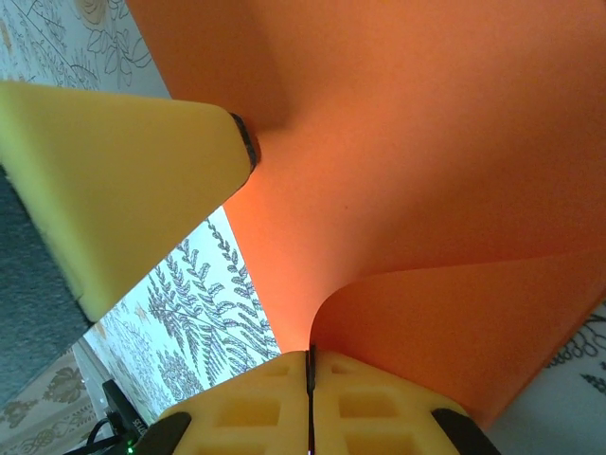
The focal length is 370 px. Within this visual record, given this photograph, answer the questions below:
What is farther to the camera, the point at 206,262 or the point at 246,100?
the point at 206,262

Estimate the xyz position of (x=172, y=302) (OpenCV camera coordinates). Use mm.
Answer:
(-64, 36, 177)

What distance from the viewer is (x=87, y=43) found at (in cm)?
15.4

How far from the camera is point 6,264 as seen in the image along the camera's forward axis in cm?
4.8

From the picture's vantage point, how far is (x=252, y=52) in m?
0.08

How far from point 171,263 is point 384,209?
118mm

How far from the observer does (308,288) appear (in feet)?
0.32

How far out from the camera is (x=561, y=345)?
2.22 inches

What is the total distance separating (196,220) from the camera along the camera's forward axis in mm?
63

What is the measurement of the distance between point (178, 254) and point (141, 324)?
10.6cm

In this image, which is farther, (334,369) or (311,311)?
(311,311)

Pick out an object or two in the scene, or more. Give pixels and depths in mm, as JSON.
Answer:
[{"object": "sheet", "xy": [454, 190], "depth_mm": 61}]

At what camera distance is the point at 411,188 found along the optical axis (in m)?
0.07

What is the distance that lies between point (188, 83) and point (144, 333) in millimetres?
182

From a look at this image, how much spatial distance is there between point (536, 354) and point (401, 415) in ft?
0.08

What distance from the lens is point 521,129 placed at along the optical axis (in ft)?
0.17

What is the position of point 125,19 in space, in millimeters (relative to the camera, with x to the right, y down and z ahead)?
(-61, -70, 124)

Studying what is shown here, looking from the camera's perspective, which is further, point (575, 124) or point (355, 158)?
point (355, 158)
